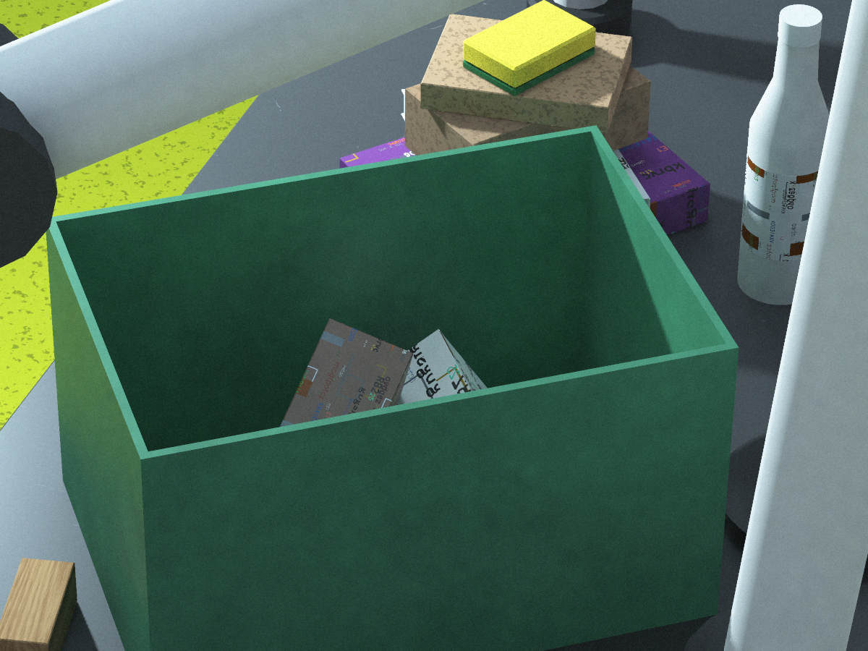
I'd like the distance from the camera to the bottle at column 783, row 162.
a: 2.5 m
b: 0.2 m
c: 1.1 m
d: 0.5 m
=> a
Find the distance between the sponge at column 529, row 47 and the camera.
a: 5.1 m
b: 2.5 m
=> b
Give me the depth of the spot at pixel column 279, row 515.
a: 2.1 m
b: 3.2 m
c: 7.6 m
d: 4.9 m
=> a
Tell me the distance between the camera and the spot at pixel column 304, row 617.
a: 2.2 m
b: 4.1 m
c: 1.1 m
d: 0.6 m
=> a
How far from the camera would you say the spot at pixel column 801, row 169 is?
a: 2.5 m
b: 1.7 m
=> a
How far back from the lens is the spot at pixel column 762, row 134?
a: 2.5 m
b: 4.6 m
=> a
